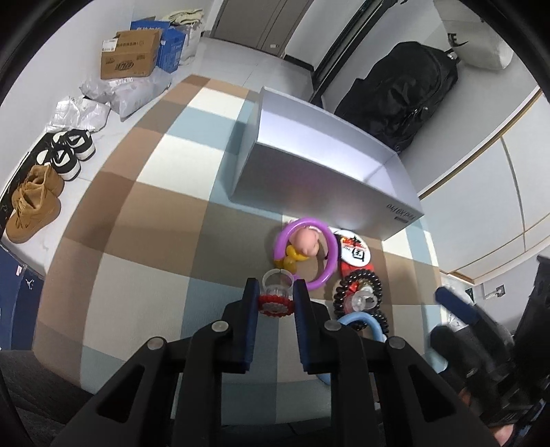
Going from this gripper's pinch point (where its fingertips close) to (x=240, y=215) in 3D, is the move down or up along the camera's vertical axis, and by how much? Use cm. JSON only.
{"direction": "up", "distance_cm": 5.0}

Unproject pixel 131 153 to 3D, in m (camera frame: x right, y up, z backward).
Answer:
(-0.124, 0.070, -0.143)

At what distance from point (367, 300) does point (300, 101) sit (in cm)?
19.2

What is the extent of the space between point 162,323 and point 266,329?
0.220ft

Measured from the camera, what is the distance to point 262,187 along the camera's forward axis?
0.151m

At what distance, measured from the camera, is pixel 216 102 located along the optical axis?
0.222m

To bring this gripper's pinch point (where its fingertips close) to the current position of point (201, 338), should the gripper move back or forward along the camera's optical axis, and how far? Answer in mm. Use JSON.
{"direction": "back", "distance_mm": 64}

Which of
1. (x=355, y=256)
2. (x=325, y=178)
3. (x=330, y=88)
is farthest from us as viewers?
(x=330, y=88)

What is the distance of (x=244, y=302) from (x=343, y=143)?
206 millimetres

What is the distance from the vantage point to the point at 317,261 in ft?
0.568

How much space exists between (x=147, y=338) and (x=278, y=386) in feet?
0.287

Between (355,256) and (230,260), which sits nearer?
(230,260)

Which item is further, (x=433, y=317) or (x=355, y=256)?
(x=433, y=317)

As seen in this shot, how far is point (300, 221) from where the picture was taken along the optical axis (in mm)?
148

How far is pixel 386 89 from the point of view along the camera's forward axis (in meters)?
0.374

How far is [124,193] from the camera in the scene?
12.8 centimetres

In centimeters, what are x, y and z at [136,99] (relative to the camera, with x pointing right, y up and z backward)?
(-57.8, 56.9, -61.3)

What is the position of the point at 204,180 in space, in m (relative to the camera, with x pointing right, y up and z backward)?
(-0.058, 0.044, -0.163)

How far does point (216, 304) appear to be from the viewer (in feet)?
0.409

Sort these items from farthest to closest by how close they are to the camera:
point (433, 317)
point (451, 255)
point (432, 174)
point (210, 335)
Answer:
1. point (451, 255)
2. point (432, 174)
3. point (433, 317)
4. point (210, 335)

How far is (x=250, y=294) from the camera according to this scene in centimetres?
9.6

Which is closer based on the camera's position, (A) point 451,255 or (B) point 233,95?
(B) point 233,95

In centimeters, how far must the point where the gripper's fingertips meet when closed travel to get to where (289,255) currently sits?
3.7

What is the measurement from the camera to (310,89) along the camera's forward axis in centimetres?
149.1

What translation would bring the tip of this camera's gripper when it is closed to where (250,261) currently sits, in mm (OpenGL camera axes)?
(-17, 16, -18)

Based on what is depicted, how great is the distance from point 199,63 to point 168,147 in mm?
1510

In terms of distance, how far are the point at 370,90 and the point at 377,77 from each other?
0.163 ft
